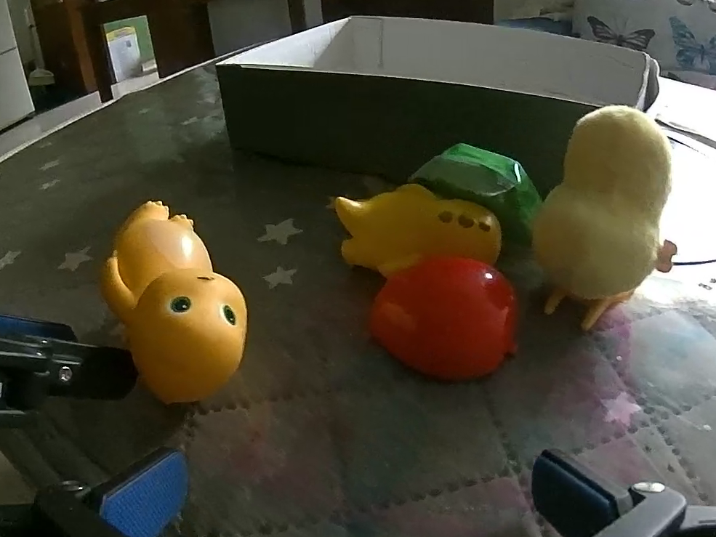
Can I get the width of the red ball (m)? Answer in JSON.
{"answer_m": 0.056}
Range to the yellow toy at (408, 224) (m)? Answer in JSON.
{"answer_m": 0.227}
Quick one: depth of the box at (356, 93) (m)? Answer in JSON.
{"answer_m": 0.300}
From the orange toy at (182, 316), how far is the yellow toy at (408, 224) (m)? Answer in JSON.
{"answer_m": 0.105}
